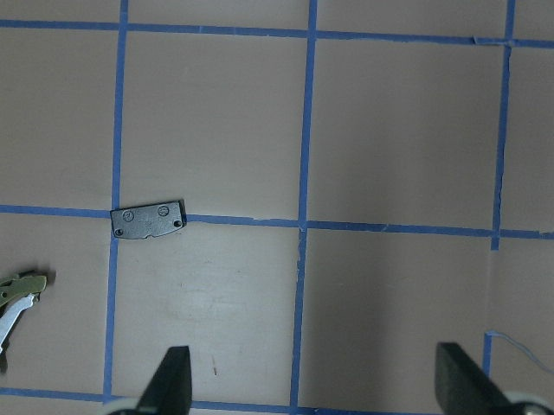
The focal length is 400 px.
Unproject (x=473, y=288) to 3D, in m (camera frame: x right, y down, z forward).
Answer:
(0.244, 0.100, 0.506)

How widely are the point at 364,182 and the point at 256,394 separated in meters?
0.30

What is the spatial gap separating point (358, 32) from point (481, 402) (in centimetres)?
48.1

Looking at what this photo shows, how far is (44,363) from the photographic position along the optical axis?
1.705ft

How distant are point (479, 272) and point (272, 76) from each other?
14.16 inches

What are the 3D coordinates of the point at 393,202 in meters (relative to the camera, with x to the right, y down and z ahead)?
(0.144, -0.008, 0.506)

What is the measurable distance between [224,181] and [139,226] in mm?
121

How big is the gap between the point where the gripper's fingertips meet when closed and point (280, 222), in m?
0.35

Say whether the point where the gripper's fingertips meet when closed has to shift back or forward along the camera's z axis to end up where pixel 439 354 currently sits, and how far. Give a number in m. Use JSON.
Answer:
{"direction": "back", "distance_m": 0.019}

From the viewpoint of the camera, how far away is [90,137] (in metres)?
0.51

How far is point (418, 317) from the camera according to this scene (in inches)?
20.02

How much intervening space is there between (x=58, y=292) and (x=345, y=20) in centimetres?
50.5

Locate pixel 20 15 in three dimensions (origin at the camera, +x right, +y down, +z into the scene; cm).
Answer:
(-33.2, -24.8, 51.1)

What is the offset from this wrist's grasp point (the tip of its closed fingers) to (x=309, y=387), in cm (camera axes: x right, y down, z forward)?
(2.6, 17.1, 35.3)

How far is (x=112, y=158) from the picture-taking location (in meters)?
0.51

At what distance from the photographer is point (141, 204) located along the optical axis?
1.683ft

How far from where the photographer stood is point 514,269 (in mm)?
505

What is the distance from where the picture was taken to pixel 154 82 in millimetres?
509

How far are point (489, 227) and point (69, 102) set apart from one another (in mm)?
555

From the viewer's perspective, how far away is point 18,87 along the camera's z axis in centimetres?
51.3

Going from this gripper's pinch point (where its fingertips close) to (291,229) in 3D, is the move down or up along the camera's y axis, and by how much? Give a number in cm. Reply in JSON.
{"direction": "up", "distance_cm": 3.1}

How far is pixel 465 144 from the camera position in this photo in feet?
1.65
